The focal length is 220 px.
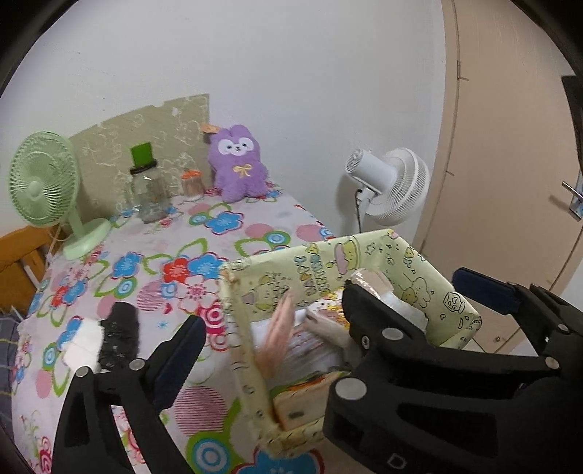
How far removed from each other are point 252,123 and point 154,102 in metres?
0.291

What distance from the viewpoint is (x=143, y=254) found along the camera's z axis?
0.360 metres

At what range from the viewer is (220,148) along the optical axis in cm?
49.2

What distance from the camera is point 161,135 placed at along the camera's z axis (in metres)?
0.463

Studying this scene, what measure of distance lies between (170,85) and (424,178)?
0.771 m

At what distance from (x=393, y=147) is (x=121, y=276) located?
1.018 m

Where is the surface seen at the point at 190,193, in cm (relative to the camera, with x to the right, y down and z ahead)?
(-26.9, -16.1, 52.4)

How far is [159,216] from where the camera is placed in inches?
17.94

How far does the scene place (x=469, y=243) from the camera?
33.50 inches

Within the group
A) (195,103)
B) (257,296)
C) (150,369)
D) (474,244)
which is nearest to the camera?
(150,369)

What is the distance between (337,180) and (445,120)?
2.233ft

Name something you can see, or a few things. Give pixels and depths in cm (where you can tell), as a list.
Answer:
- flowered table (204, 226): 43.3 cm
- purple plush (237, 164): 49.3 cm
- green desk fan (47, 182)
- small orange-lidded jar (192, 184): 50.8 cm
- green lid (141, 154): 37.1 cm

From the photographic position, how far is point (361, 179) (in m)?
0.657

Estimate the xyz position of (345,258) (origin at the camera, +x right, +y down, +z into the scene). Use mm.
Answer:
(54, 4, 232)

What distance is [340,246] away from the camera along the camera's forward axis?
0.223 metres

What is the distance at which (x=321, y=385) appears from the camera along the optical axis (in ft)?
0.419

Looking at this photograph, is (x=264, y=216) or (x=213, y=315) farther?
(x=264, y=216)

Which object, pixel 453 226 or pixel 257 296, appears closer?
pixel 257 296
